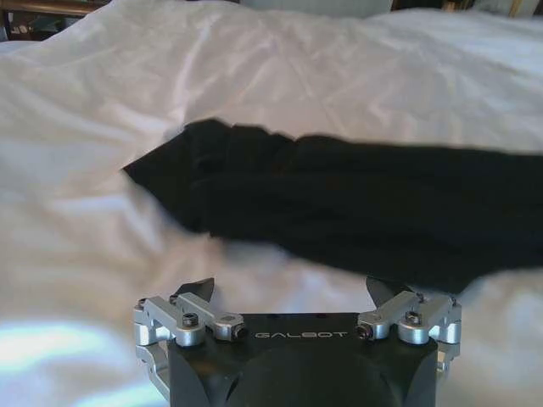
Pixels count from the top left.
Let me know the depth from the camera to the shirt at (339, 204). 261 millimeters
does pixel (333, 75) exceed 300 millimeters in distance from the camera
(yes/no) Yes
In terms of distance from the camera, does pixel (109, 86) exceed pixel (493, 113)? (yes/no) No
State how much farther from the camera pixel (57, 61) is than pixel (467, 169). 184 millimeters
